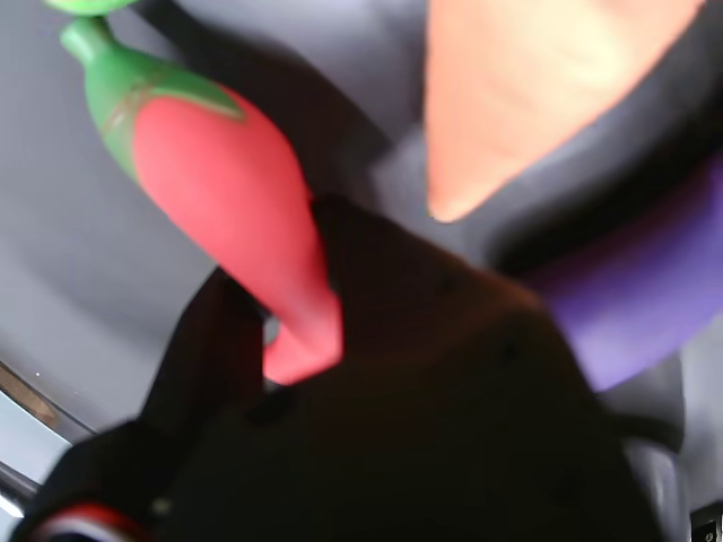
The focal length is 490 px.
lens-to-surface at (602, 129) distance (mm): 110
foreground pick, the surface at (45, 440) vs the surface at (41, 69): surface at (41, 69)
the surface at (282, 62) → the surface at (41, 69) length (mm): 95
